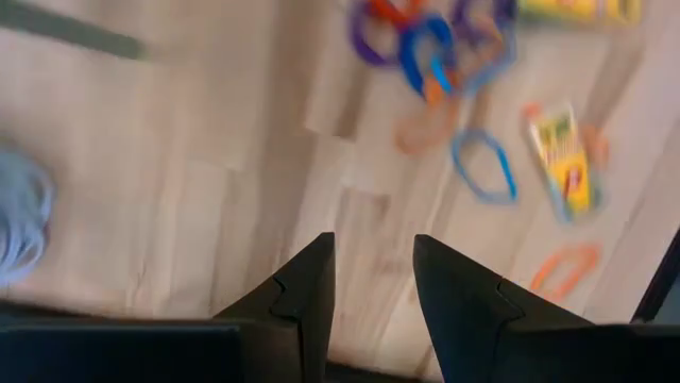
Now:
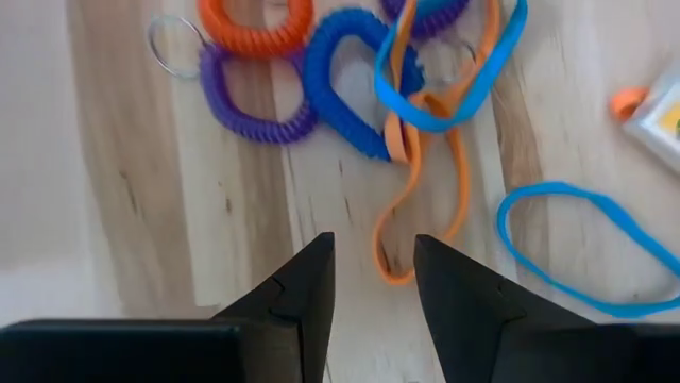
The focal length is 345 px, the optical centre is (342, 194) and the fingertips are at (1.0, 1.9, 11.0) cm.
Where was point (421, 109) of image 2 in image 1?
[446, 81]
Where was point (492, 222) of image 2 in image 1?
[452, 145]
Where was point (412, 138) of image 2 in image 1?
[437, 92]
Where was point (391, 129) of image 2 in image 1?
[429, 83]
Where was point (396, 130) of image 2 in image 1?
[432, 87]
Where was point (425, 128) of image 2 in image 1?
[444, 90]
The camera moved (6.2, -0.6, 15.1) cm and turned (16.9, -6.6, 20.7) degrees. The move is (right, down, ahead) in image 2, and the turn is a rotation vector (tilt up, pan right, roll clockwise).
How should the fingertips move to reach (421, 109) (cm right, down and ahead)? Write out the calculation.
In image 1: (446, 81)
Lens distortion: small
With the camera's turn undone = (446, 81) rotated by (-16.9, 6.6, -20.7) degrees = (454, 148)
Shift in y = 148 − 109 = 39 px
Pixels from centre = 148 − 194 = -46 px
Depth = (focal length × move down − pixels from centre × move ahead) ÷ shift = (345 × (-0.6) − (-46) × 15.1) ÷ 39 = (-207 − (-694.6)) ÷ 39 = 487.6 ÷ 39 = 12.5 cm
Right of the camera = (x − centre x) × depth ÷ focal length = (421 − 342) × 12.5 ÷ 345 = 2.9 cm
Down from the camera = (y − centre y) × depth ÷ focal length = (109 − 194) × 12.5 ÷ 345 = -3.1 cm
From the fingertips = (right, down, depth) − fingertips = (2.9, -3.1, 12.5) − (1.0, 1.9, 11.0) = (1.9, -5.0, 1.5) cm
Would the fingertips close on that exact spot? no
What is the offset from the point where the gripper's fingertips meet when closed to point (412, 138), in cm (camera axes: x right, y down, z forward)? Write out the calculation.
In image 1: (437, 92)
Lens distortion: small
With the camera's turn undone = (437, 92) rotated by (-16.9, 6.6, -20.7) degrees = (450, 160)
Shift in x = 450 − 412 = 38 px
Pixels from centre = 450 − 342 = 108 px
Depth = (focal length × move right − pixels from centre × move ahead) ÷ shift = (345 × 6.2 − 108 × 15.1) ÷ 38 = (2139 − 1630.8) ÷ 38 = 508.2 ÷ 38 = 13.4 cm
Right of the camera = (x − centre x) × depth ÷ focal length = (412 − 342) × 13.4 ÷ 345 = 2.7 cm
Down from the camera = (y − centre y) × depth ÷ focal length = (138 − 194) × 13.4 ÷ 345 = -2.2 cm
From the fingertips = (right, down, depth) − fingertips = (2.7, -2.2, 13.4) − (1.0, 1.9, 11.0) = (1.7, -4.1, 2.4) cm
Would the fingertips close on that exact spot? no
